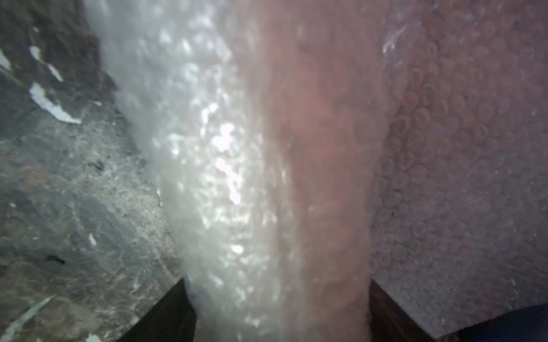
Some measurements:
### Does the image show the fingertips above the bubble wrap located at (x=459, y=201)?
no

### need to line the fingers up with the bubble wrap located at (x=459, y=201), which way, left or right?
right

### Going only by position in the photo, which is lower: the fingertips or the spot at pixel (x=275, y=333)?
the spot at pixel (x=275, y=333)

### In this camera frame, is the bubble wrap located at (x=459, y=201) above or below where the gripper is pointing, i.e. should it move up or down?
up

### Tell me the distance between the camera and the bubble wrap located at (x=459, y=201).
around 125 millimetres

